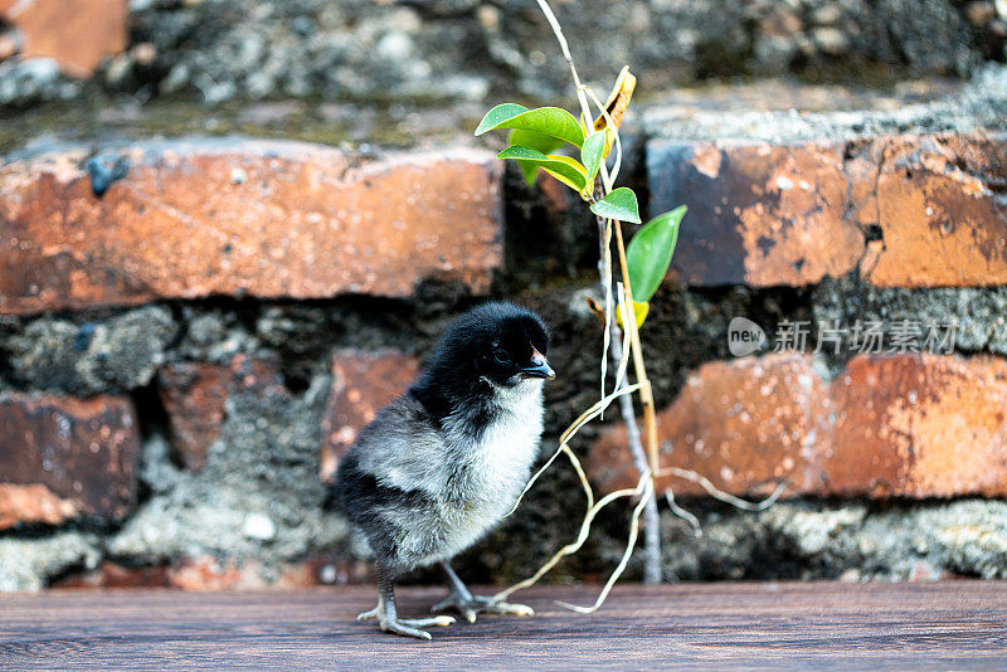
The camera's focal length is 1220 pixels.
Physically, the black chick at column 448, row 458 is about 10.4 cm in length.
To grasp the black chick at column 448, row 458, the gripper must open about 5.0 cm.
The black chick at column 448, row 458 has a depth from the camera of 36.5 cm.
